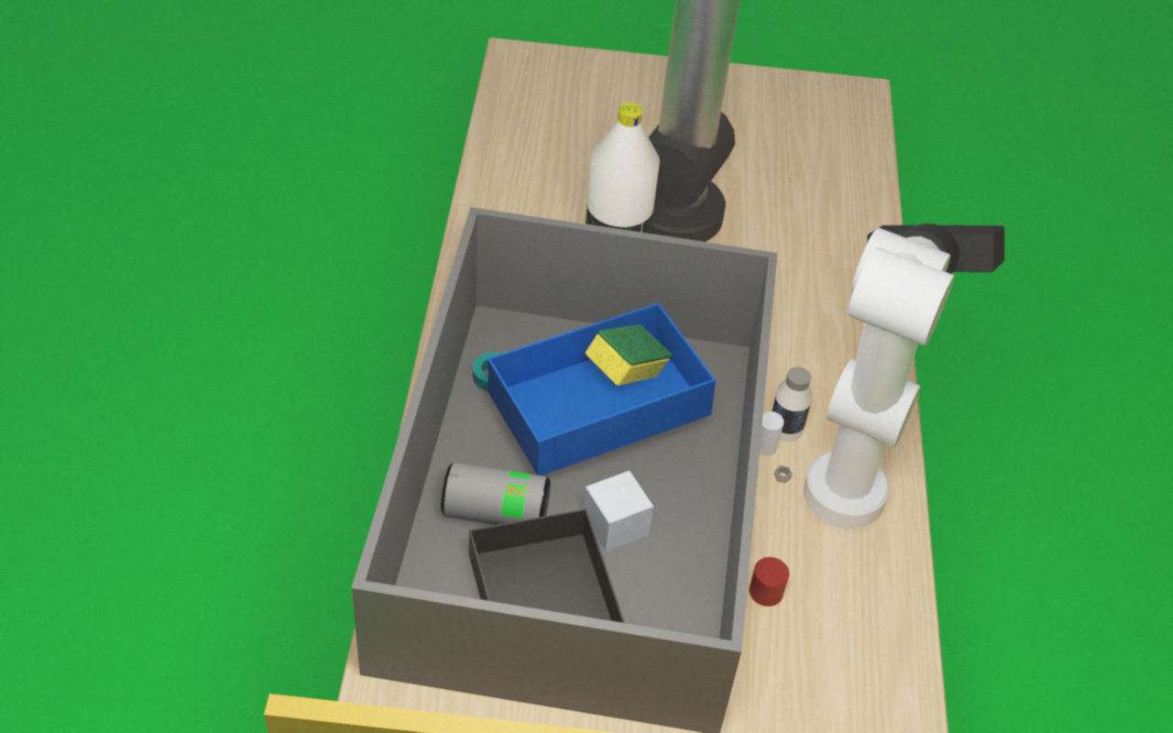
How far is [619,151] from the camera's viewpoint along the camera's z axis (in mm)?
1852

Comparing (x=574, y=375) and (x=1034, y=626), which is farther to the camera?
(x=1034, y=626)

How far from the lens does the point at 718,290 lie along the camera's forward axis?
193.1 centimetres

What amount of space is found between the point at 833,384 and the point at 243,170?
183.1 centimetres

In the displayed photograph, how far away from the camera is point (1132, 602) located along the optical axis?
2.691m

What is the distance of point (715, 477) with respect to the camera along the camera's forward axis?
184.0 centimetres

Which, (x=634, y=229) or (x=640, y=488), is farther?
(x=634, y=229)

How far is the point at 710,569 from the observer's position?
1745mm

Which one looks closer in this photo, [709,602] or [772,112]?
[709,602]

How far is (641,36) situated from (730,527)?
2272 mm

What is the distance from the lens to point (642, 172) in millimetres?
1865

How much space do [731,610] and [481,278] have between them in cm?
64.2

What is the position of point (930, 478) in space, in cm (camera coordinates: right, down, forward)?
(66.9, 21.8, 285.9)

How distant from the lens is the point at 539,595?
170.1 cm

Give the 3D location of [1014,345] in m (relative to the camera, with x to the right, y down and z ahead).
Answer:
(0.907, -0.044, 3.122)

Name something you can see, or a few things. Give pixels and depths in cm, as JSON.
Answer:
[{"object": "sponge", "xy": [628, 354], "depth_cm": 180.1}, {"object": "bin", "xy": [586, 402], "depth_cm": 184.9}]

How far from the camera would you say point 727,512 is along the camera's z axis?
1804 mm

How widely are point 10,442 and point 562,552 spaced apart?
147.8 centimetres
